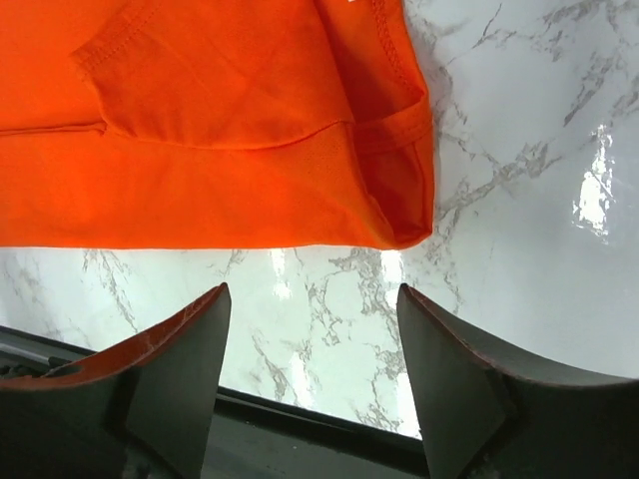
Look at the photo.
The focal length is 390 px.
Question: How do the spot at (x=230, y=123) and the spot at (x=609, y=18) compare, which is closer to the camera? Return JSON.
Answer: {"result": "spot at (x=609, y=18)"}

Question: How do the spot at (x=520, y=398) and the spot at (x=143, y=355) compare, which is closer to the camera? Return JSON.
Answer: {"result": "spot at (x=520, y=398)"}

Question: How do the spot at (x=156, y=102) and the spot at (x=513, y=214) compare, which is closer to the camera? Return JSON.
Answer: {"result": "spot at (x=513, y=214)"}

